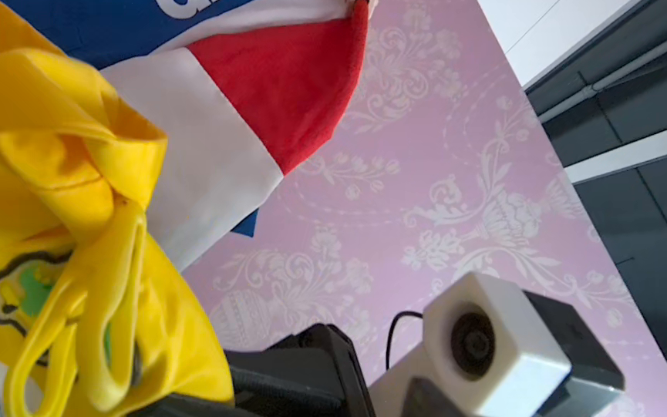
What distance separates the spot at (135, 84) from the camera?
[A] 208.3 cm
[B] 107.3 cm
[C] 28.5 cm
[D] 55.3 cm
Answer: C
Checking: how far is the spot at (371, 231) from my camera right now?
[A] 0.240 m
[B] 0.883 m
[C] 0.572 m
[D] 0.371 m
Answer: B
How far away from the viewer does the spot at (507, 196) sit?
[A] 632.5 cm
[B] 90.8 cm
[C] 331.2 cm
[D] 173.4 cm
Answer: B
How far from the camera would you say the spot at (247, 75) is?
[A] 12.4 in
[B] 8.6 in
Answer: A
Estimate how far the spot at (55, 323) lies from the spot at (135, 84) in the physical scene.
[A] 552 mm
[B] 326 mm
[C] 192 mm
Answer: C
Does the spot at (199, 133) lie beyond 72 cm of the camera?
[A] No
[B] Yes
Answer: A
